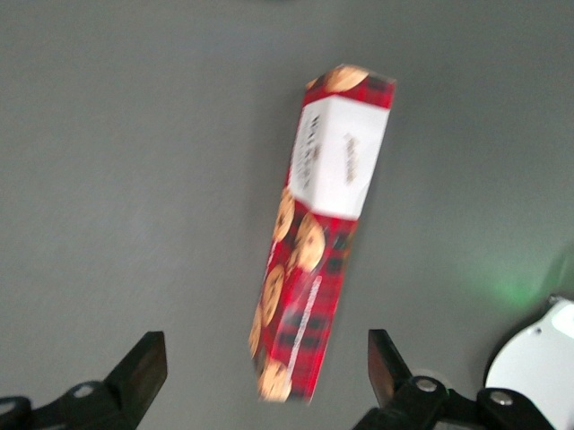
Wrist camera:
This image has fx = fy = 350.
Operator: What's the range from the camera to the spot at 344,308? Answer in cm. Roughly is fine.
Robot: 38cm from the camera.
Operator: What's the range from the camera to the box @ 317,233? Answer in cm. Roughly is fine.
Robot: 23cm from the camera.
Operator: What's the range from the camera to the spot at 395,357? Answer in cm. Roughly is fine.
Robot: 12cm from the camera.
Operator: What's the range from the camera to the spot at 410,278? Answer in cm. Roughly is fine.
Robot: 39cm from the camera.
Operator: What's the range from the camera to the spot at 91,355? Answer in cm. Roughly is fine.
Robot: 34cm from the camera.
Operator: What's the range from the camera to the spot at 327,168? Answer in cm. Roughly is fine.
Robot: 23cm from the camera.
